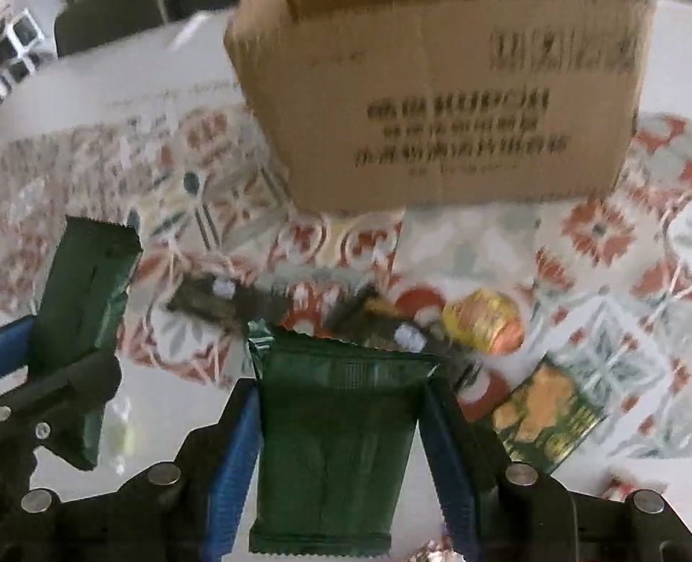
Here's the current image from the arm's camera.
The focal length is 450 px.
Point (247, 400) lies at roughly 10.9 centimetres from the camera.
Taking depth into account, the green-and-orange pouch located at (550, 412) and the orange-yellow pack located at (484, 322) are 6.1 centimetres apart.
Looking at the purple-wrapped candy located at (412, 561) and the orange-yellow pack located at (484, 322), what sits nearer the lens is the purple-wrapped candy.
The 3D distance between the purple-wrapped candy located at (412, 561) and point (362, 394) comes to 13.0 centimetres.
